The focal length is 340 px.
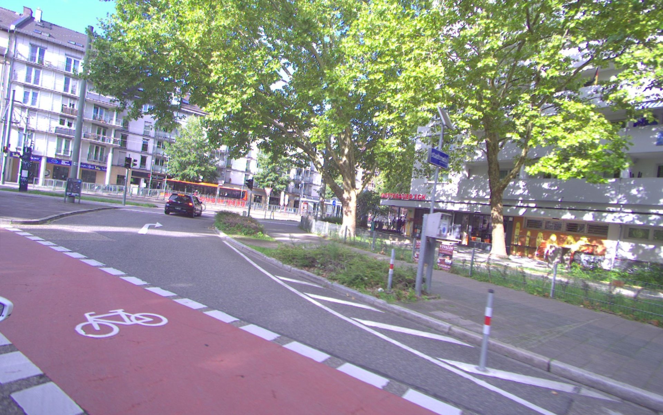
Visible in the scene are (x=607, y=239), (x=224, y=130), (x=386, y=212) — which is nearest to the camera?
(x=607, y=239)

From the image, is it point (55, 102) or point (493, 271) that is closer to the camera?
point (493, 271)

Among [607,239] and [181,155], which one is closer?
[607,239]

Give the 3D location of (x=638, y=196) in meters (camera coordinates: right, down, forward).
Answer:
(16.67, -1.06, 18.60)

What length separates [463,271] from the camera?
11.2 m

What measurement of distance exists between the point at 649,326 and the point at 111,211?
21.2 metres

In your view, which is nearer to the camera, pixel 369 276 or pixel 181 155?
pixel 369 276

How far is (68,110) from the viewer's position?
47403 millimetres

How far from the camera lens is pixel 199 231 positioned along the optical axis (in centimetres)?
1451

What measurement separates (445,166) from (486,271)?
6.24 meters

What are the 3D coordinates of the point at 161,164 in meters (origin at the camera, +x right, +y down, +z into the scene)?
(-28.88, -8.50, 57.43)

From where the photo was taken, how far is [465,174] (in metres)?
27.7

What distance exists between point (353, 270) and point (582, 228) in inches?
1017

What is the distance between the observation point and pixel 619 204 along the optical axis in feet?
64.2

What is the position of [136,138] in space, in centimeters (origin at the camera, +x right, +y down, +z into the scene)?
(-3242, -1248, 5636)

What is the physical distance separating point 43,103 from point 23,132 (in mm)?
12182

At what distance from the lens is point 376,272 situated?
24.7 feet

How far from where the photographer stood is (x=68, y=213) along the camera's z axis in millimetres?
13378

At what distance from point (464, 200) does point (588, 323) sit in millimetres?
21847

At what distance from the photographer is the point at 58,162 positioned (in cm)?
4788

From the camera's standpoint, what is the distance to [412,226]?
31.6 meters

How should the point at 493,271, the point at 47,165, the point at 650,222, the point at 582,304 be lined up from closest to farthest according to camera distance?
1. the point at 582,304
2. the point at 493,271
3. the point at 650,222
4. the point at 47,165

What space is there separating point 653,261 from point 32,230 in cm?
2581
